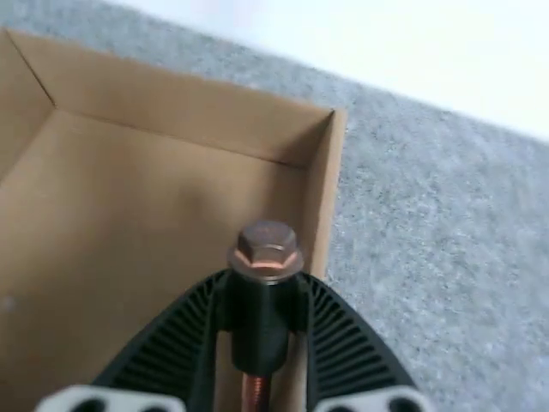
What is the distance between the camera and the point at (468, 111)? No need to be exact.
About 24 centimetres

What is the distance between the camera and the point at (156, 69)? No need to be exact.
About 16 centimetres

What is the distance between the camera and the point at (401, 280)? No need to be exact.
About 19 centimetres

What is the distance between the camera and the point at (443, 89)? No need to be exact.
About 23 centimetres

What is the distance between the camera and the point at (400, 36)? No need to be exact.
About 21 centimetres

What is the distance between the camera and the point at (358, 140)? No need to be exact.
About 22 centimetres

